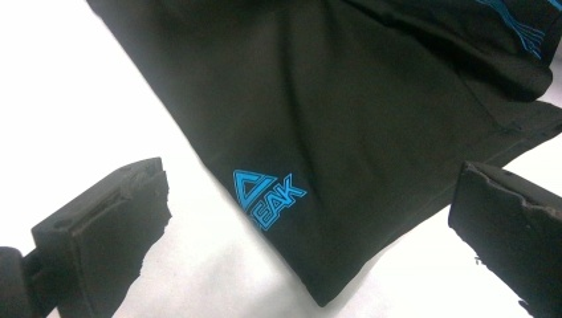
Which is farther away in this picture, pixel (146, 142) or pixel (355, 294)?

pixel (146, 142)

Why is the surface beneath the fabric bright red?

The surface beneath the fabric is not red; it is white.

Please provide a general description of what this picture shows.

The picture shows a black piece of fabric with blue designs lying on a white surface, with dark gripper jaws visible at the left and right edges.

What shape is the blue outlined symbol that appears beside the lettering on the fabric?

The symbol is roughly triangular.

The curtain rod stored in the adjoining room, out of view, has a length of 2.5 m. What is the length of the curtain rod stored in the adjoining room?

It is 2.5 m.

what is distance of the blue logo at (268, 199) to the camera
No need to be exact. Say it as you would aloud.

thirteen centimetres

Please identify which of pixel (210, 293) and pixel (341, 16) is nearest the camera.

pixel (210, 293)

